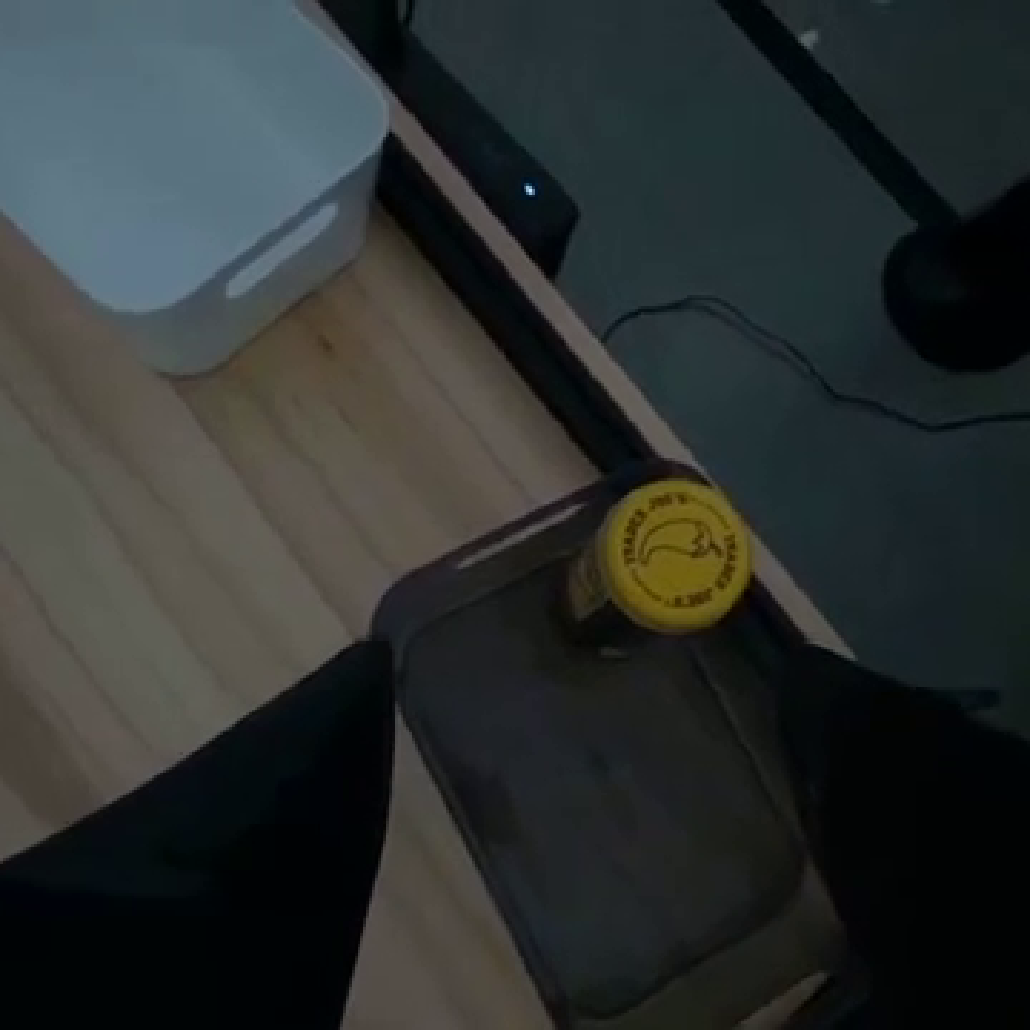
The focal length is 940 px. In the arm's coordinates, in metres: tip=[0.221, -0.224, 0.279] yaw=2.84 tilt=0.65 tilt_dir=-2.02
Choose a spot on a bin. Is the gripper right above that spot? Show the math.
Bin: pixel (587, 802)
Going straight down, the gripper lands at: (460, 756)
Offset right in the image ≈ 0.053 m
Offset up in the image ≈ -0.018 m
Image right, in the arm's axes = (cos(yaw), sin(yaw)) = (cos(2.84), sin(2.84)) = (-0.955, 0.297)
Image up, in the arm's axes = (-sin(yaw), cos(yaw)) = (-0.297, -0.955)
Move = offset right × image right + offset up × image up = 0.053 × (-0.955, 0.297) + (-0.018) × (-0.297, -0.955) = (-0.045, 0.033) m
New position = tip + move = (0.221, -0.224) + (-0.045, 0.033) = (0.176, -0.191) m
Distance to move = √((-0.045)² + 0.033²) = 0.056 m
Lined up (within 0.02 m)? 0.056 ≥ 0.02, so no
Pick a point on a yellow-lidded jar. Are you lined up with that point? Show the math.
Yellow-lidded jar: pixel (662, 559)
Going straight down, the gripper lands at: (460, 756)
Offset right in the image ≈ 0.057 m
Offset up in the image ≈ 0.059 m
Image right, in the arm's axes = (cos(yaw), sin(yaw)) = (cos(2.84), sin(2.84)) = (-0.955, 0.297)
Image up, in the arm's axes = (-sin(yaw), cos(yaw)) = (-0.297, -0.955)
Move = offset right × image right + offset up × image up = 0.057 × (-0.955, 0.297) + 0.059 × (-0.297, -0.955) = (-0.072, -0.039) m
New position = tip + move = (0.221, -0.224) + (-0.072, -0.039) = (0.149, -0.263) m
Distance to move = √((-0.072)² + (-0.039)²) = 0.082 m
Lined up (within 0.02 m)? 0.082 ≥ 0.02, so no
